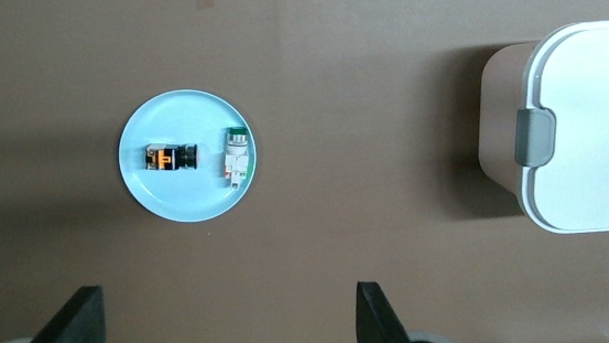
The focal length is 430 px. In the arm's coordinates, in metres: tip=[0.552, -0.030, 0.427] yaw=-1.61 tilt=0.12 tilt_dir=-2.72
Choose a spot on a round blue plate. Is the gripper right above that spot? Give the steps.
Round blue plate: at (180, 116)
Spot straight below the gripper: (236, 117)
Gap right in the image ≈ -0.077 m
Gap up in the image ≈ 0.003 m
Image right, in the arm's axes = (cos(yaw), sin(yaw)) = (cos(-1.61), sin(-1.61)) = (-0.039, -0.999)
Image up, in the arm's axes = (-sin(yaw), cos(yaw)) = (0.999, -0.039)
Move = gap right * image right + gap up * image up = -0.077 * (-0.039, -0.999) + 0.003 * (0.999, -0.039) = (0.006, 0.077) m
Goal = tip + move = (0.552, -0.030) + (0.006, 0.077) = (0.558, 0.047) m
Distance to move = sqrt(0.006^2 + 0.077^2) = 0.077 m
Lined up (within 0.02 m)? 0.077 >= 0.02, so no
